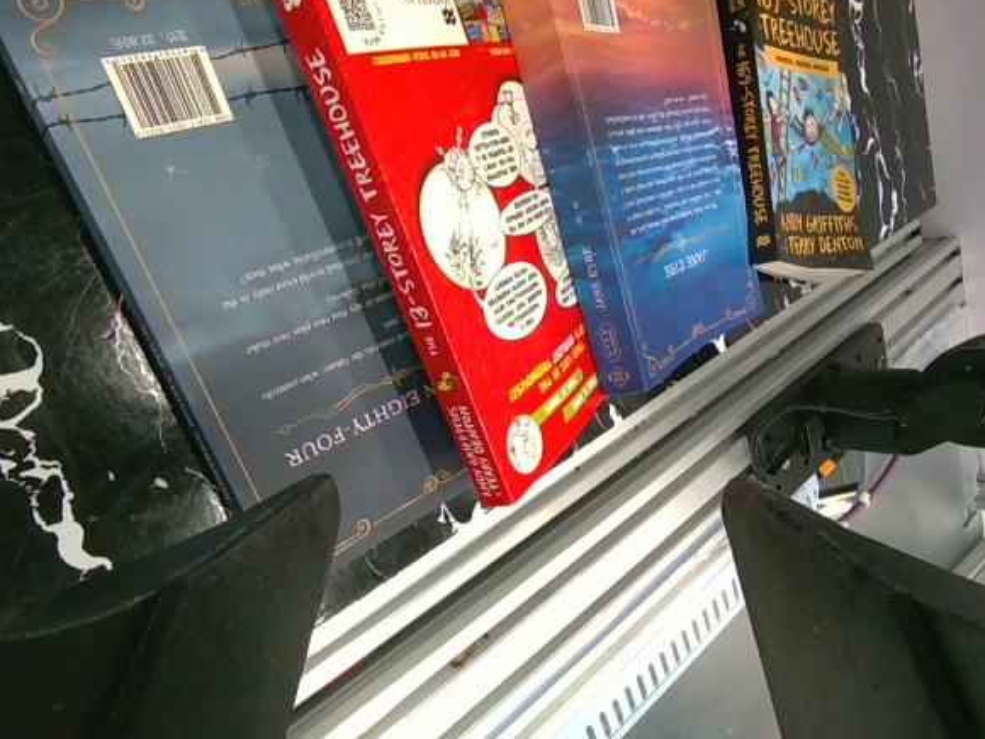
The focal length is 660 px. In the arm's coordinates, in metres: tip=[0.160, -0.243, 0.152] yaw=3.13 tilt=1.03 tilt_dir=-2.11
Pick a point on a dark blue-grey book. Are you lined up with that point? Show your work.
Dark blue-grey book: at (165, 97)
Going straight down, the gripper lands at: (319, 445)
Gap right in the picture ≈ -0.052 m
Gap up in the picture ≈ 0.111 m
Picture right, in the arm's axes = (cos(yaw), sin(yaw)) = (cos(3.13), sin(3.13)) = (-1.000, 0.012)
Picture up, in the arm's axes = (-sin(yaw), cos(yaw)) = (-0.012, -1.000)
Move = gap right * picture right + gap up * picture up = -0.052 * (-1.000, 0.012) + 0.111 * (-0.012, -1.000) = (0.051, -0.112) m
Goal = tip + move = (0.160, -0.243) + (0.051, -0.112) = (0.211, -0.355) m
Length of the move = sqrt(0.051^2 + (-0.112)^2) = 0.123 m
Lined up (within 0.02 m)? 0.123 >= 0.02, so no
